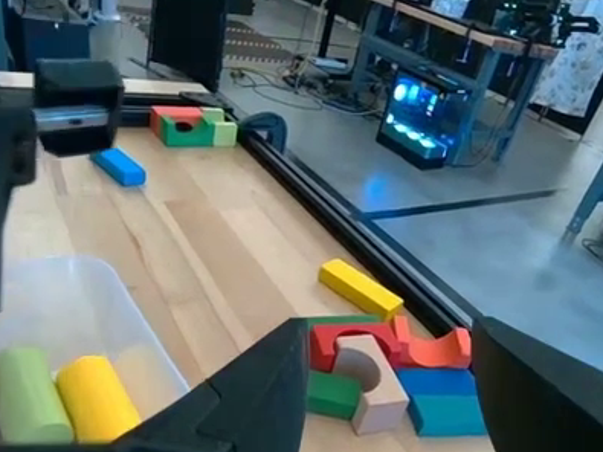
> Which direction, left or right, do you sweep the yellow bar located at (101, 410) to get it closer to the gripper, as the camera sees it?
right
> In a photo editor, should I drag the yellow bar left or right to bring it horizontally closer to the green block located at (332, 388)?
right
